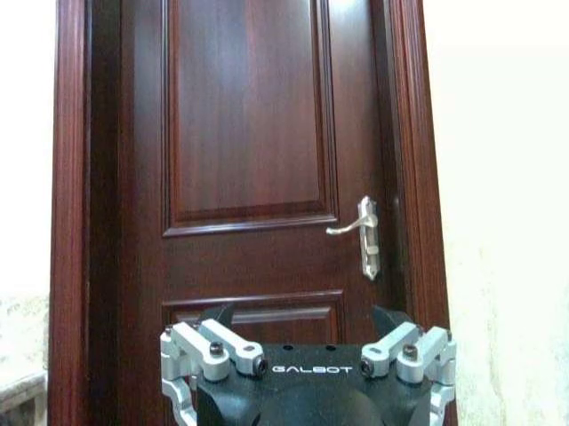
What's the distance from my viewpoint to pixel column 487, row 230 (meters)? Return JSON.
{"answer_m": 0.585}

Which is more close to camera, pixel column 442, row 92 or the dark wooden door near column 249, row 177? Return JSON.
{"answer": "pixel column 442, row 92"}

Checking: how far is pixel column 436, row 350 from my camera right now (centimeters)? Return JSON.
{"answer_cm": 13.8}

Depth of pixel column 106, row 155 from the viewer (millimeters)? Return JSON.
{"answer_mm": 707}

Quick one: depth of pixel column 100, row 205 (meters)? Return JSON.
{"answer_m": 0.683}

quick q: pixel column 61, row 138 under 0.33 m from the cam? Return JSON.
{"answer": false}

